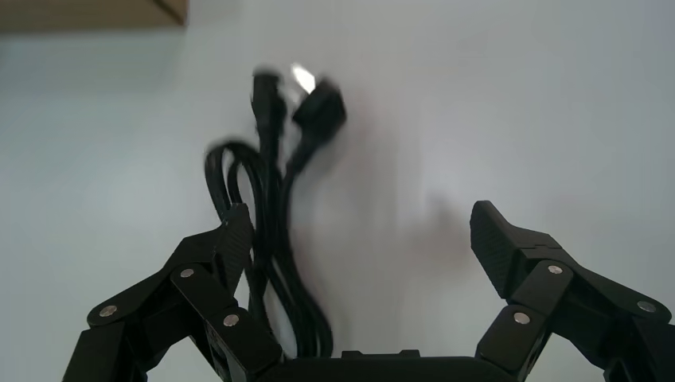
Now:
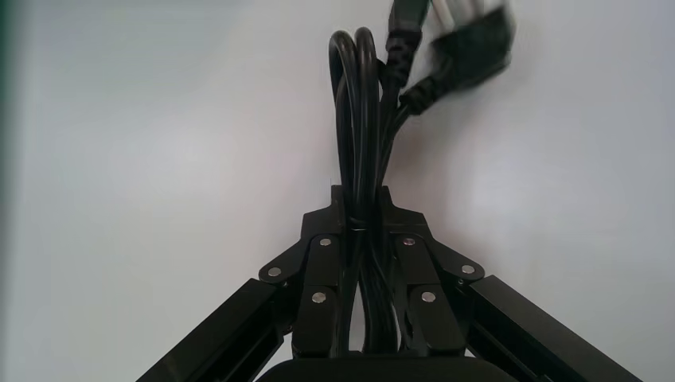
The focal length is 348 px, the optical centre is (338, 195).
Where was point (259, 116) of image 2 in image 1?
[146, 182]
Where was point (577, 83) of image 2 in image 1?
[402, 141]
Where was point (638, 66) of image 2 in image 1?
[443, 125]
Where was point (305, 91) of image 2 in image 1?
[184, 158]
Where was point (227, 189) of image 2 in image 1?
[121, 249]
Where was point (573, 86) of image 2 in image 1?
[399, 143]
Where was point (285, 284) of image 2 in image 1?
on the gripper
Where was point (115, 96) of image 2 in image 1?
[1, 171]
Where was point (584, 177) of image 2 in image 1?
[416, 214]
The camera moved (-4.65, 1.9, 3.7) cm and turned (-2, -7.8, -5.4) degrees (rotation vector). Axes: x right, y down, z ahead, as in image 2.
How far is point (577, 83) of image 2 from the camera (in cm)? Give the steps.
Same point in image 1: (402, 141)
Lens distortion: small
With the camera's turn undone = (402, 141) rotated by (2, 7.8, 5.4) degrees = (459, 135)
Disparity in x = 459 - 577 = -118 px
Pixels from centre = 459 - 338 = 121 px
Depth = (focal length * move right - pixels from centre * move ahead) / disparity = (348 * (-4.65) - 121 * 3.7) / (-118) = (-1618.2 - 447.7) / (-118) = -2065.9 / (-118) = 17.5 cm
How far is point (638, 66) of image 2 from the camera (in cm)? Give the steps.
Same point in image 1: (443, 125)
Lens distortion: small
With the camera's turn undone = (443, 125) rotated by (2, 7.8, 5.4) degrees = (505, 121)
Disparity in x = 505 - 638 = -133 px
Pixels from centre = 505 - 338 = 167 px
Depth = (focal length * move right - pixels from centre * move ahead) / disparity = (348 * (-4.65) - 167 * 3.7) / (-133) = (-1618.2 - 617.9) / (-133) = -2236.1 / (-133) = 16.8 cm
